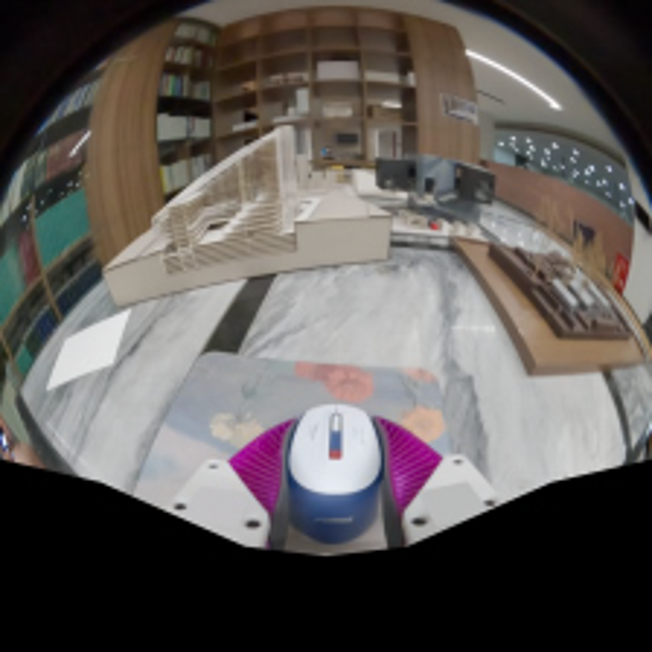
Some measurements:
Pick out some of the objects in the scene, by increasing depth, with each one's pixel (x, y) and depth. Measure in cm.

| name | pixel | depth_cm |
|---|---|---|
| floral mouse pad | [222, 403] | 22.0 |
| white architectural model | [248, 213] | 35.9 |
| black computer monitor | [472, 184] | 46.7 |
| black computer monitor | [388, 173] | 60.2 |

